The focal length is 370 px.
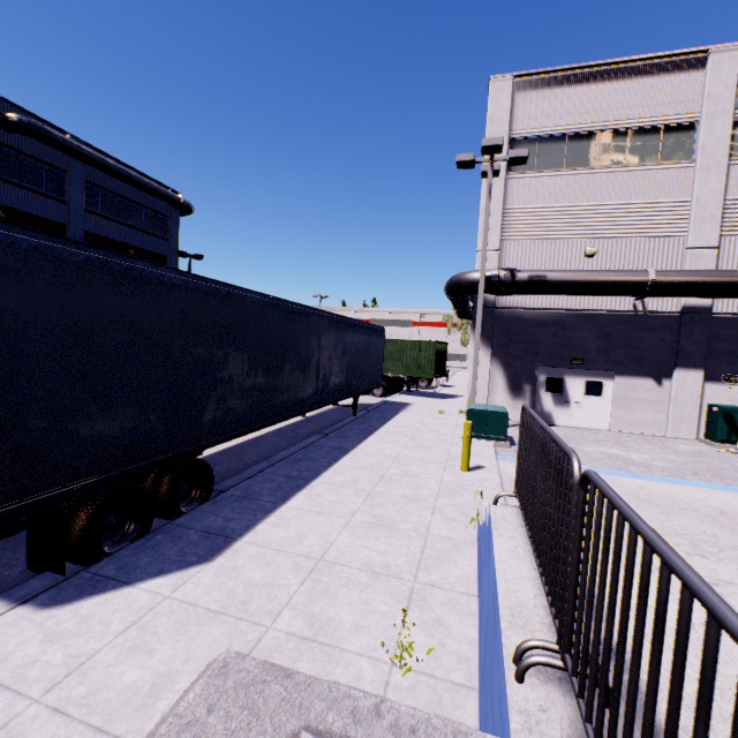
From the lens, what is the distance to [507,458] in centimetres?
1050

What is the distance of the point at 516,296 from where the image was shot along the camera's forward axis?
54.2 ft

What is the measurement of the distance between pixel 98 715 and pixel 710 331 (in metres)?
20.0

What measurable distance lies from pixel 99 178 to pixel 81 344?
28832mm

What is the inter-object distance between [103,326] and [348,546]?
4250mm

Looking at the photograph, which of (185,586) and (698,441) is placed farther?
(698,441)

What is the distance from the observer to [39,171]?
21875mm

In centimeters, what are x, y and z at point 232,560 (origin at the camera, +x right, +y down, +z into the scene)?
(-175, 246, 472)

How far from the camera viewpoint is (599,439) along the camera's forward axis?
13.9m

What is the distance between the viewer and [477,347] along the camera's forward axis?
13.6 meters

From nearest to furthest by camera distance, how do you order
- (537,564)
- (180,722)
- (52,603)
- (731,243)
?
(180,722)
(537,564)
(52,603)
(731,243)

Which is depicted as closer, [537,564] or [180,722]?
[180,722]

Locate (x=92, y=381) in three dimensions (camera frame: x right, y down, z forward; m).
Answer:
(-3.23, 0.14, 4.32)

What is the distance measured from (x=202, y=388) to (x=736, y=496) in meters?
11.8

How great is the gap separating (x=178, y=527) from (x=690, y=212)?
19898 millimetres

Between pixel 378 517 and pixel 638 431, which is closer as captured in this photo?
pixel 378 517

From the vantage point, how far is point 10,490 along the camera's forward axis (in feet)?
11.9

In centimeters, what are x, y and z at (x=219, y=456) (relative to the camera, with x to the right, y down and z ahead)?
(-393, 229, 970)

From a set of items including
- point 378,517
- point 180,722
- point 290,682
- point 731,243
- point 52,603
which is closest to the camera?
point 180,722

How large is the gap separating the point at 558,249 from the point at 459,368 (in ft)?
177

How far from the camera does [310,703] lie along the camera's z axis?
1.03 m

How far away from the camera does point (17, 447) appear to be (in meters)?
3.65

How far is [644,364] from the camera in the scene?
15281 mm
